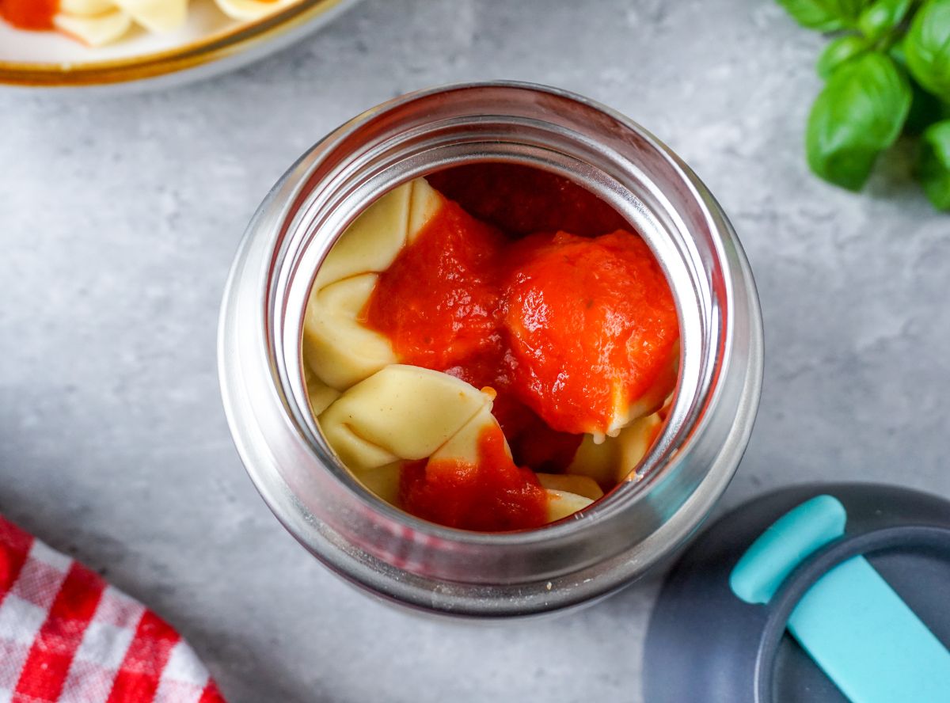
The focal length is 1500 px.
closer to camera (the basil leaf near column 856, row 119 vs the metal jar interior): metal jar interior
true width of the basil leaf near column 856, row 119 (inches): 0.8
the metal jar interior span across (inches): 3.8
